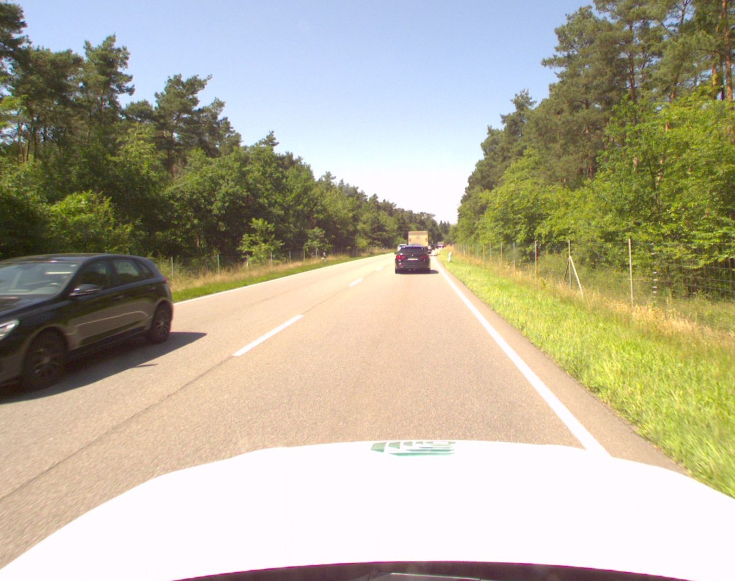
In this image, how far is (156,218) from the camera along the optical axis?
127 feet

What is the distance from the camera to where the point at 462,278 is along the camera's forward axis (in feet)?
71.9

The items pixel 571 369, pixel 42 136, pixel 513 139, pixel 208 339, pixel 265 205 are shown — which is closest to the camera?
pixel 571 369

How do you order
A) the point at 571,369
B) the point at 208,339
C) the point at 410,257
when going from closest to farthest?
the point at 571,369, the point at 208,339, the point at 410,257

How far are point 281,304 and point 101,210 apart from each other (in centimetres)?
1595

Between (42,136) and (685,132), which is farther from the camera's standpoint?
(42,136)

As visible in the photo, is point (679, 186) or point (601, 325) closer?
point (601, 325)

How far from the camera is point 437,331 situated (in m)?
9.19

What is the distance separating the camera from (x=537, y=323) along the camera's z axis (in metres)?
9.15

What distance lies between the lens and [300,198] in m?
63.1

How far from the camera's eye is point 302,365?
22.6ft

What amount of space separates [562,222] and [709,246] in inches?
609

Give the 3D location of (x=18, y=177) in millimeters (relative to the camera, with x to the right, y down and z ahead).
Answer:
(-12701, -4140, 19946)

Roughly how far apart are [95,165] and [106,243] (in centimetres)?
1058

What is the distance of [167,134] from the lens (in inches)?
1950

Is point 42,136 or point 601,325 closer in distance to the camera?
point 601,325

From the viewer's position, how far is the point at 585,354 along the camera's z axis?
21.4ft

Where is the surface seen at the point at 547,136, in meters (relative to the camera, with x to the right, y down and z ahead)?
(16.07, -13.52, 44.85)

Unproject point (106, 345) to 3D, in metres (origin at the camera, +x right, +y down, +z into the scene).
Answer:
(-3.44, 0.70, 7.37)

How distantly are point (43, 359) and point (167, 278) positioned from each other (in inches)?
103

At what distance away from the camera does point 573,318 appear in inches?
401

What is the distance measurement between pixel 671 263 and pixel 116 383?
746 inches

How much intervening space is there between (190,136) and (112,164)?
18.6 metres
